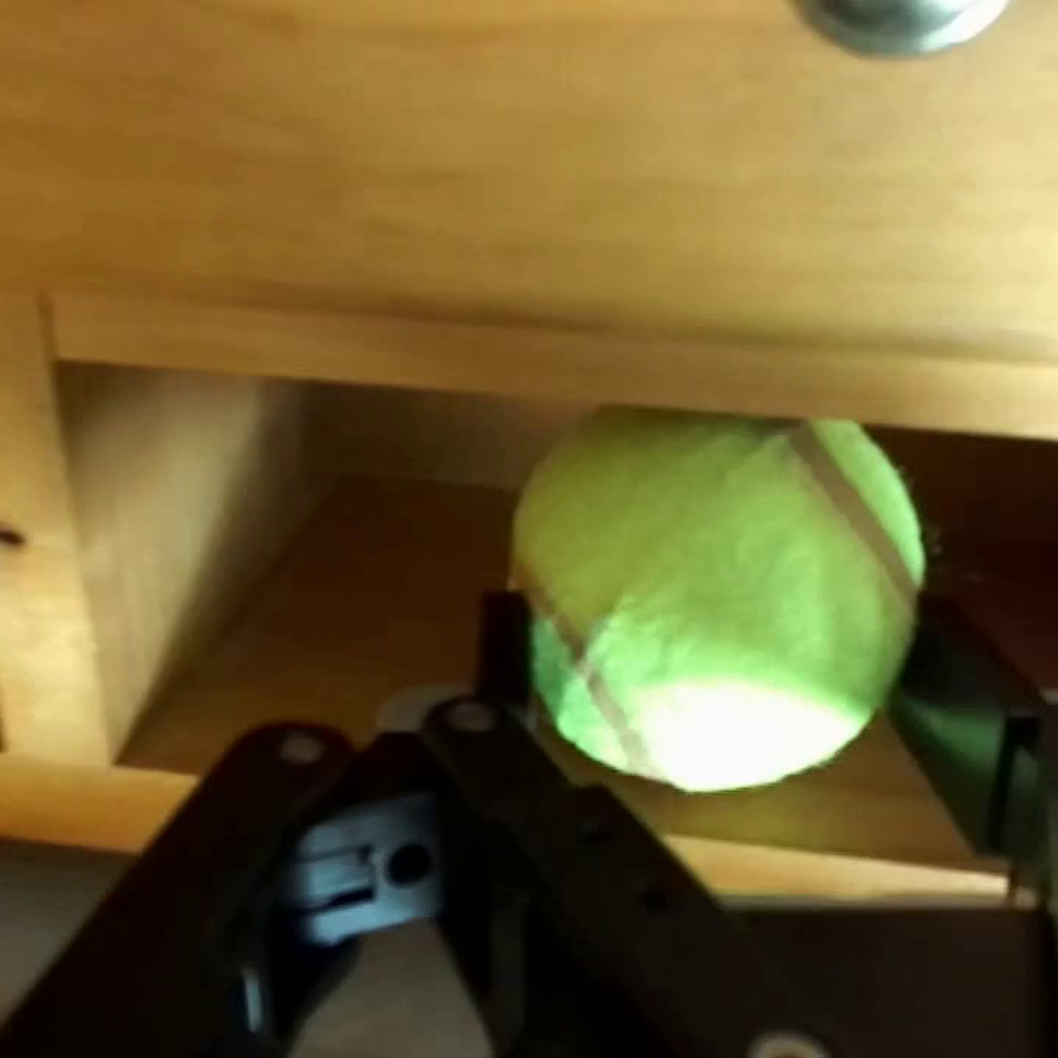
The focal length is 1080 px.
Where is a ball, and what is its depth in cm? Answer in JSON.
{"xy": [719, 589], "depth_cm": 14.8}
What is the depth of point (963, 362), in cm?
13.3
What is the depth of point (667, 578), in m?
0.150
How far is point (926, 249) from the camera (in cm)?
12.5
